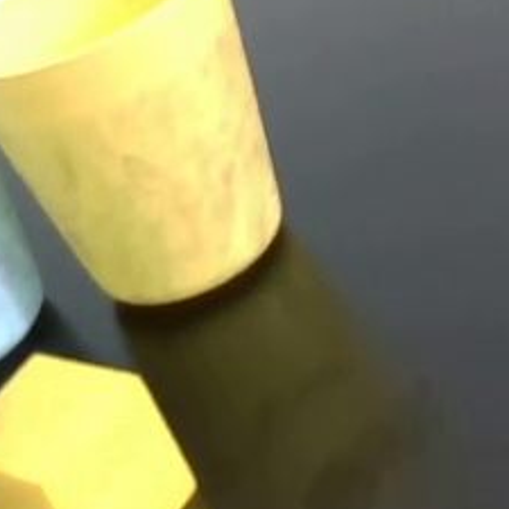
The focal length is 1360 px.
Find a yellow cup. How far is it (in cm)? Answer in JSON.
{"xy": [109, 82], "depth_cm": 34.1}
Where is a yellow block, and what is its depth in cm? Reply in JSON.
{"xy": [68, 467], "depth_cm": 29.1}
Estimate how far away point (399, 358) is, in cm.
32.9
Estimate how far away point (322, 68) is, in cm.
47.5
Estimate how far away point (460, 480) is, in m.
0.29
